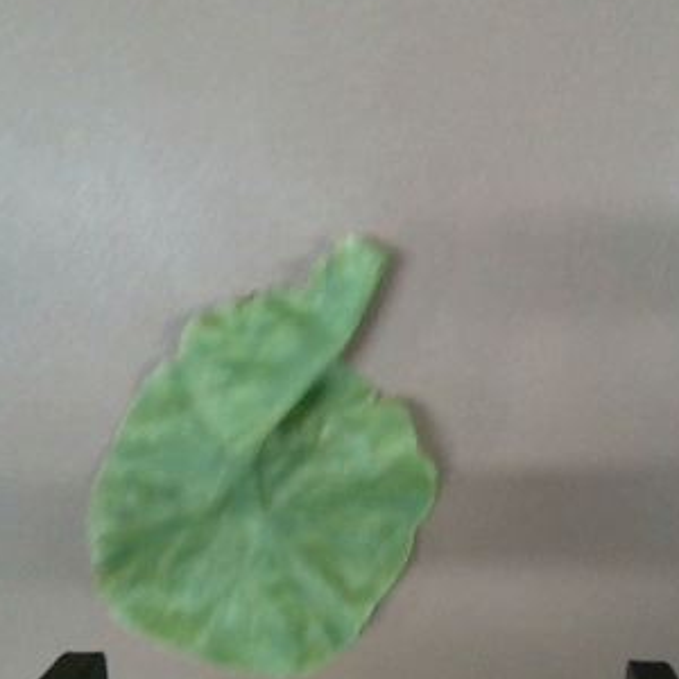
Quick check: width of the wrinkled green lettuce leaf? I need it in meters. Tell me briefly.
Answer: 0.101 m, roughly.
At what distance from the camera does the wrinkled green lettuce leaf appear? I need it in meters. Tell me briefly.
Answer: Estimated at 0.288 m.
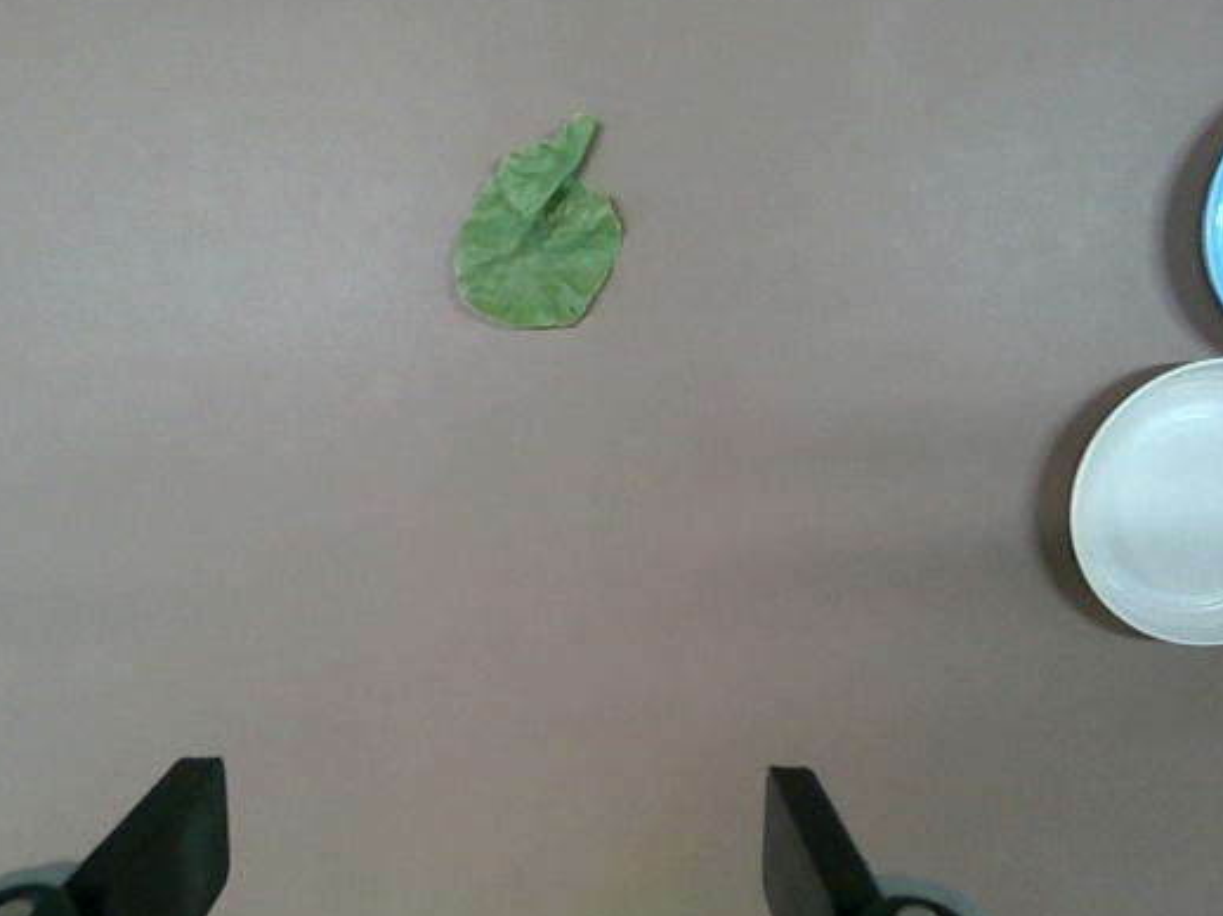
At what distance from the camera does the wrinkled green lettuce leaf at <539, 241> appear? I need it in meters. Tell me briefly.
Answer: Estimated at 0.623 m.
